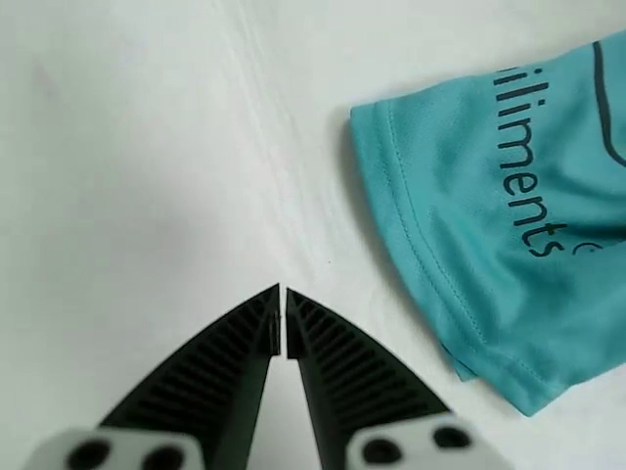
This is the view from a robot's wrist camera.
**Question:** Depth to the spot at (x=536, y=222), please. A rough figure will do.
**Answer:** 19 cm.

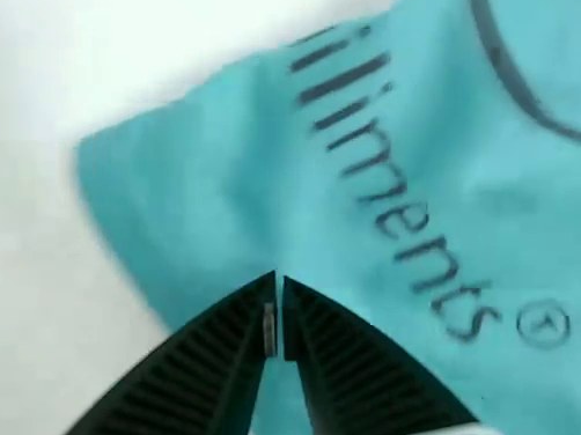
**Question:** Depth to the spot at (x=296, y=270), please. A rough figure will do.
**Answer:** 13 cm.

